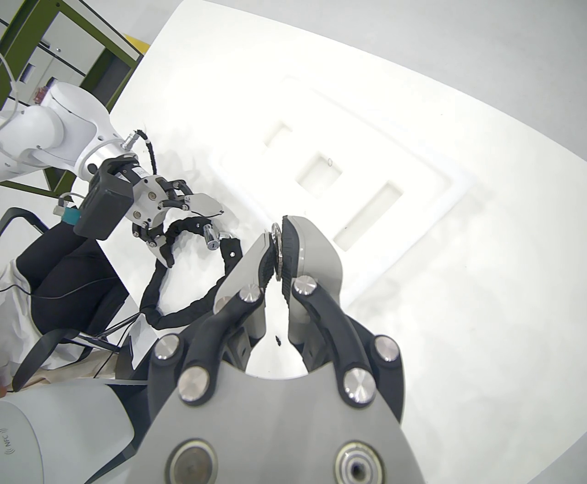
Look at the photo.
- Estimate the distance from the camera to the key at pixel 277,257. Measure in inches.
- approx. 4.9 inches
- Determine the additional camera distance of the spot at pixel 171,38 over the spot at pixel 78,400. Measure in inches.
- approx. 4.5 inches
- What's the depth of the spot at pixel 332,373 in this frame (inches)?
- approx. 2.4 inches
- Which is at less depth: the spot at pixel 434,109 or the spot at pixel 183,117?
- the spot at pixel 434,109
- For this image, is the camera closer to the spot at pixel 200,155 or not, when compared with the spot at pixel 45,349?
- yes
